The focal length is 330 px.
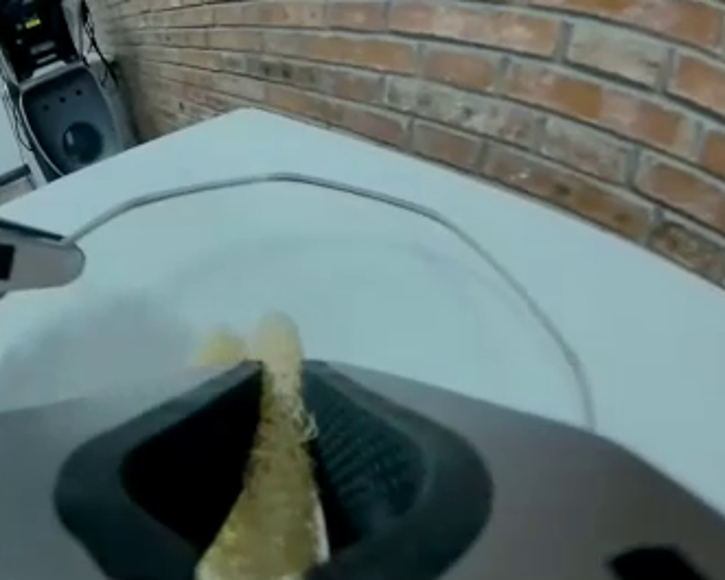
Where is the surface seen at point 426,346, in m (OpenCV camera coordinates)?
(0.041, 0.037, 0.227)

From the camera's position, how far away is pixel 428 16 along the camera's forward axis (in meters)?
0.351

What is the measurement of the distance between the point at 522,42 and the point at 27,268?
51.0 centimetres

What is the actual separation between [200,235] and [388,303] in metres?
0.174

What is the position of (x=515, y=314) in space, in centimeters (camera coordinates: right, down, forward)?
(11.2, 2.0, 24.9)

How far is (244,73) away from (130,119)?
1131 millimetres

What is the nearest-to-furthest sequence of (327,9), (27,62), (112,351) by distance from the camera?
(112,351)
(327,9)
(27,62)

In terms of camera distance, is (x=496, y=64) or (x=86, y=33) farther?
(x=86, y=33)

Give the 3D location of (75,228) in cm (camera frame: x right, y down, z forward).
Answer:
(-28.5, -4.6, 25.2)

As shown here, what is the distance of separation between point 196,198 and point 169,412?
29.4 cm

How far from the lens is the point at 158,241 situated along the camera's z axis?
0.856 feet

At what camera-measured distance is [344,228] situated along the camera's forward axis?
0.978ft

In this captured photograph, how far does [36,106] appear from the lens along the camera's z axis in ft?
2.209

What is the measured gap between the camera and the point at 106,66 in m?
0.903

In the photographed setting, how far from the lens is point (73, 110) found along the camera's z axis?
2.575 ft

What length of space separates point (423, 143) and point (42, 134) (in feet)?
4.297

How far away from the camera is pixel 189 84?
0.761m

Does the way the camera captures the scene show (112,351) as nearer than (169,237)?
Yes

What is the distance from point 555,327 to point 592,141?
0.267 metres

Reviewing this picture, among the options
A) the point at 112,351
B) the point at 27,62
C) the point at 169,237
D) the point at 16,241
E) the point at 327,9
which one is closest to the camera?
the point at 16,241

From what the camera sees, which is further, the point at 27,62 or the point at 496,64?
the point at 27,62

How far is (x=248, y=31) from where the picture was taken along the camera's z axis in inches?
20.55

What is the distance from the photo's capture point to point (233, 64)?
0.608 m
